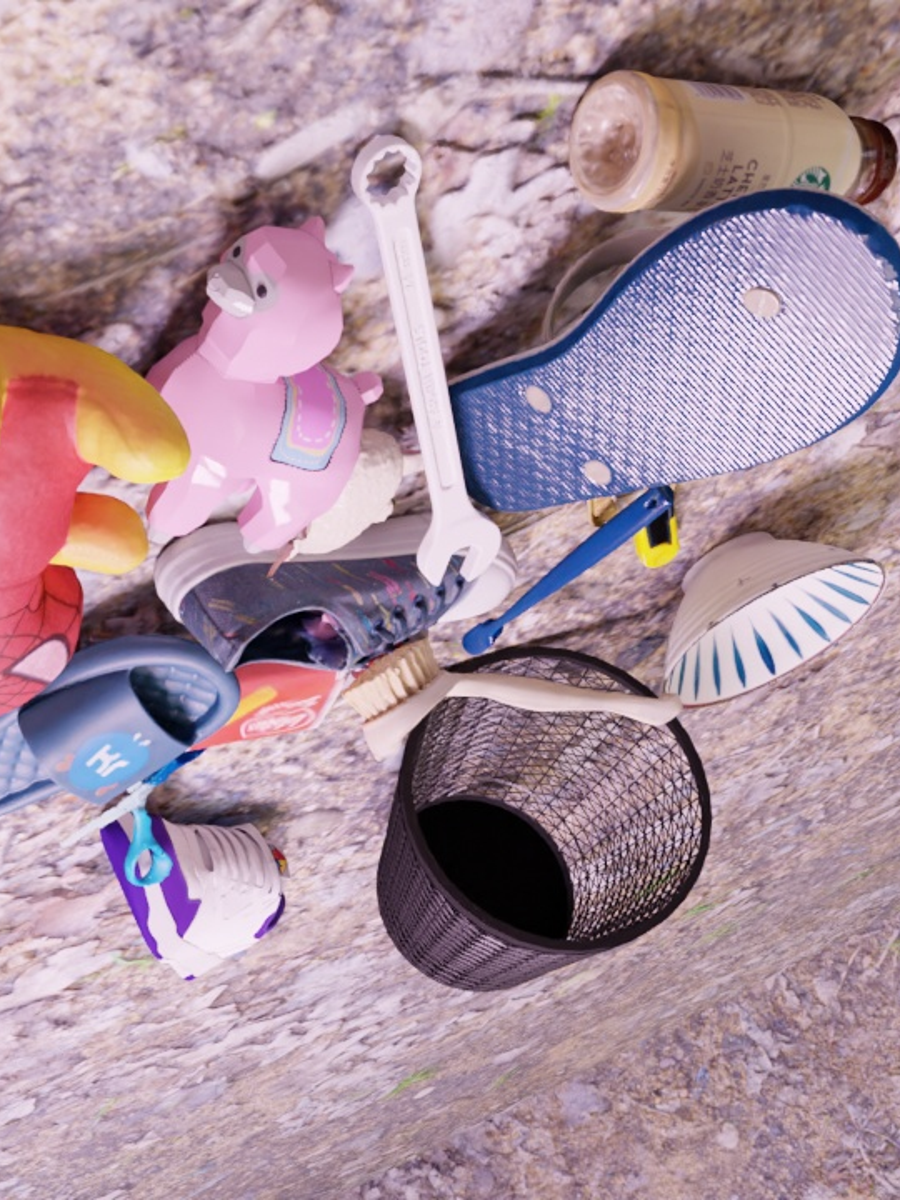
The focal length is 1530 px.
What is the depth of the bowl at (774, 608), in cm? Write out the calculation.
Edge pixels: (664, 687), (885, 577)
Actual size parallel to the image plane ≈ 17.6 cm
Size in the image = √((885 - 664)² + (687 - 577)²) = 247 px
Depth = focal length × actual size / size in the image = 1530 × 17.6 / 247 = 109.0 cm
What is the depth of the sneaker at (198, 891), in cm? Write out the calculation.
Edge pixels: (111, 868), (284, 868)
Actual size parallel to the image plane ≈ 12.5 cm
Size in the image = 284 - 111 = 173 px
Depth = focal length × actual size / size in the image = 1530 × 12.5 / 173 = 110.5 cm
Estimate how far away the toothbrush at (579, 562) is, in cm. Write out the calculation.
Edge pixels: (468, 653), (674, 492)
Actual size parallel to the image plane ≈ 15.0 cm
Size in the image = √((674 - 468)² + (653 - 492)²) = 261 px
Depth = focal length × actual size / size in the image = 1530 × 15.0 / 261 = 87.9 cm
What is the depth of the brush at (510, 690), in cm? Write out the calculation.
Edge pixels: (366, 742), (679, 701)
Actual size parallel to the image plane ≈ 20.4 cm
Size in the image = √((679 - 366)² + (742 - 701)²) = 316 px
Depth = focal length × actual size / size in the image = 1530 × 20.4 / 316 = 98.8 cm
